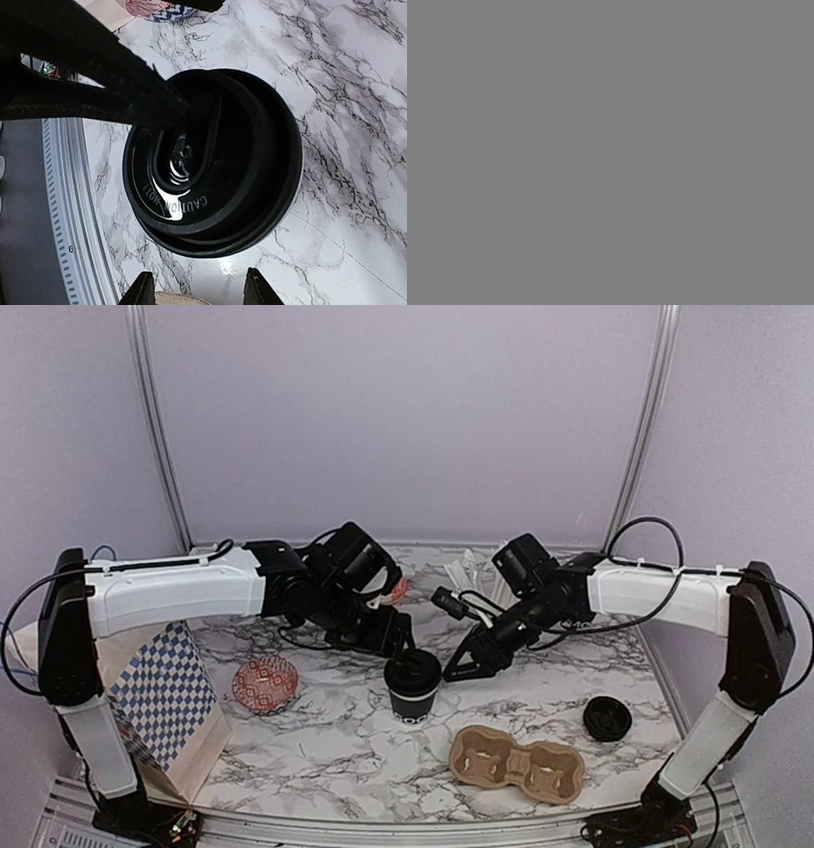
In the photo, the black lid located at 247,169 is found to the right of the gripper.
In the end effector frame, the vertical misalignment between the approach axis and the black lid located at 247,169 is 4.5 centimeters up.
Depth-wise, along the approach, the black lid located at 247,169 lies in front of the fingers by 1.3 centimeters.
